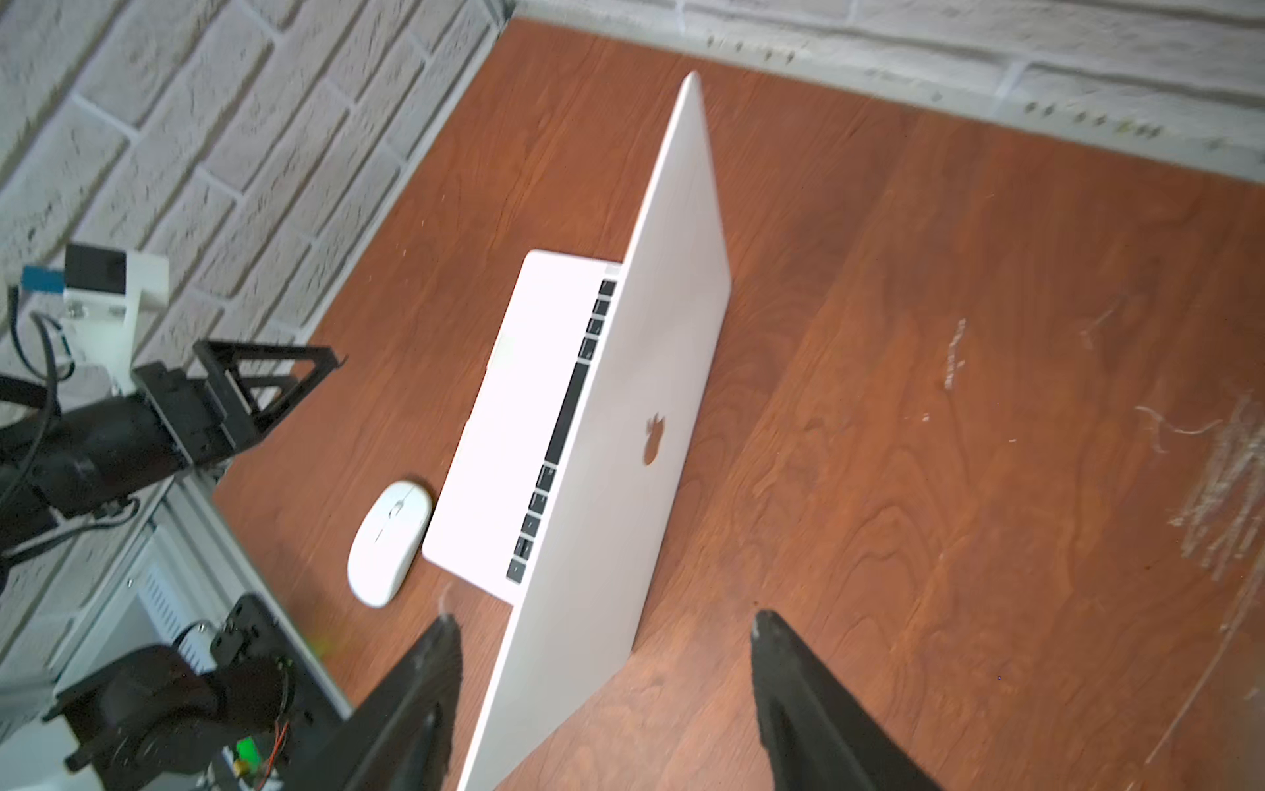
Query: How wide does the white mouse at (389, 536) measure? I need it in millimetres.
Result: 60 millimetres
